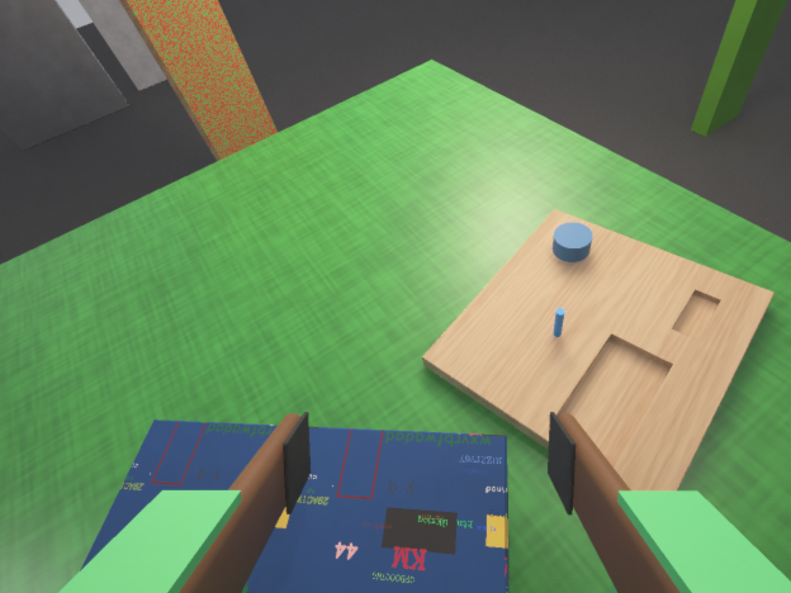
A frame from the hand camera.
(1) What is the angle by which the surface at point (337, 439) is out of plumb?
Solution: About 90 deg
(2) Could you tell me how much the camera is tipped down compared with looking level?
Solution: About 50 deg
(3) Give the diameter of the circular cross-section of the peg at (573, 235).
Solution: About 0.028 m
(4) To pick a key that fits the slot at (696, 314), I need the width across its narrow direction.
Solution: About 0.016 m
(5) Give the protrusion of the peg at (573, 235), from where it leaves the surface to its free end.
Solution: About 0.015 m
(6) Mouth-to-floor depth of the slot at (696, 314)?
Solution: About 0.005 m
